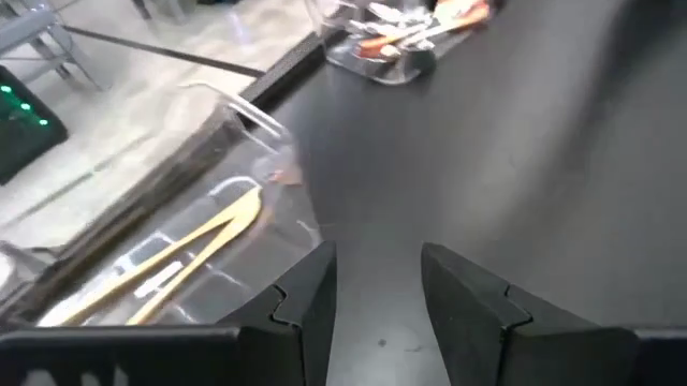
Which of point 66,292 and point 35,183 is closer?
point 66,292

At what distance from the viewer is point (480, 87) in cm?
38.9

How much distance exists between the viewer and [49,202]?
179.3cm

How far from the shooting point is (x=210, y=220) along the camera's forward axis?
0.336 metres

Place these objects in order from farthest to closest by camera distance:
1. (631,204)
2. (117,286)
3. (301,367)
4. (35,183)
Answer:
(35,183)
(117,286)
(631,204)
(301,367)

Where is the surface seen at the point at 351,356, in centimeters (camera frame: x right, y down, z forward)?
(0.3, 10.9, 23.6)

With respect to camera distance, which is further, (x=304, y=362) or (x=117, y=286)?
(x=117, y=286)

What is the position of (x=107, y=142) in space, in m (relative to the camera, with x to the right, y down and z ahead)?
(-1.408, -0.319, 2.029)

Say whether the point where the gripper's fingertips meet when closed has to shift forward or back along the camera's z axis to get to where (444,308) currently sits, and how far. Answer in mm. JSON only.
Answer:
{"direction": "back", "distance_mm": 23}

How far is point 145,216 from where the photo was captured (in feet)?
1.179

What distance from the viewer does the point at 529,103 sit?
35.7cm

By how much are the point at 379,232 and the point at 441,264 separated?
0.207 meters

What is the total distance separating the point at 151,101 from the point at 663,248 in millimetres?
2559

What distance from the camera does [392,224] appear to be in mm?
296

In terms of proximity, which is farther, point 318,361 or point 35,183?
point 35,183

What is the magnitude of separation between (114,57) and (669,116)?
3486mm

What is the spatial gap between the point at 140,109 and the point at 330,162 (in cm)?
230.0

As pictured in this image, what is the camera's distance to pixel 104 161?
191.4 centimetres

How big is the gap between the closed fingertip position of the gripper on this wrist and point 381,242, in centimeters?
18.0

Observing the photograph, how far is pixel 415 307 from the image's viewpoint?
248mm

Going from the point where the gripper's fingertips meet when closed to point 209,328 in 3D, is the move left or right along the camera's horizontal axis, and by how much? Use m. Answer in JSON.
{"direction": "left", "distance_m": 0.024}

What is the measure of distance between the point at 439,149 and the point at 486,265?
0.422 feet

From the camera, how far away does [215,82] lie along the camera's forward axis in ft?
7.246

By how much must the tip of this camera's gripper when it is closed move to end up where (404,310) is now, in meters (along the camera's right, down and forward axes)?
(0.031, 0.063, 0.139)

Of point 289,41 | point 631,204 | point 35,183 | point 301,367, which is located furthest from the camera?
point 289,41

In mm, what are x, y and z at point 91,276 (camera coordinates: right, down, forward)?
(-239, 75, 322)

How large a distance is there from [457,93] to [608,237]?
211mm
